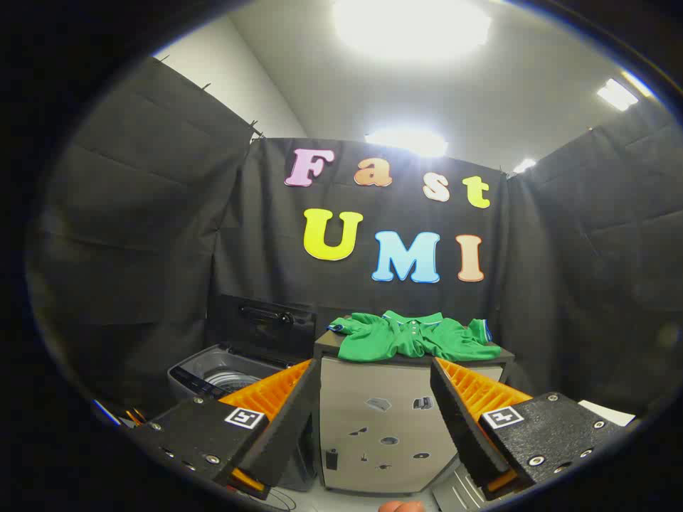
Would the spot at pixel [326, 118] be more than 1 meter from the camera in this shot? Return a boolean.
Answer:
True
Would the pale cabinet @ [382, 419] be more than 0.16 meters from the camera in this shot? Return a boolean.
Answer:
True
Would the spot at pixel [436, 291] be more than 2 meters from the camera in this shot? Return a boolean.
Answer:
False
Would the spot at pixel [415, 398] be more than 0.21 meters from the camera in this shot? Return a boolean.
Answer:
True
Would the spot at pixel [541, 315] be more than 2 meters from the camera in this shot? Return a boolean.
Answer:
False
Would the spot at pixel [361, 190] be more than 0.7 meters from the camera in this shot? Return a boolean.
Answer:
True
